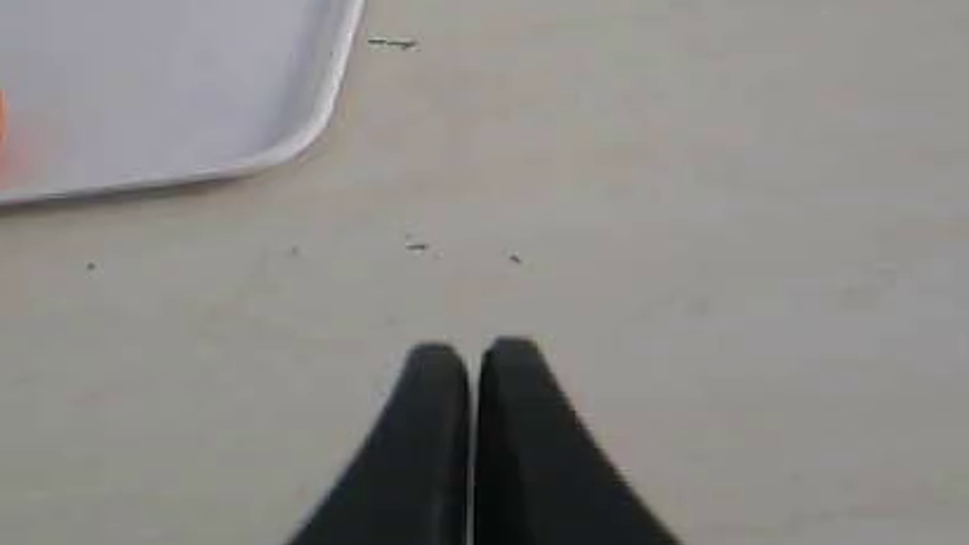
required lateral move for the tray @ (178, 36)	left
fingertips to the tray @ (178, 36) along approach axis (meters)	0.395
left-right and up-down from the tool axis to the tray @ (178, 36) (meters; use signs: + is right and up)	(-0.128, -0.074)
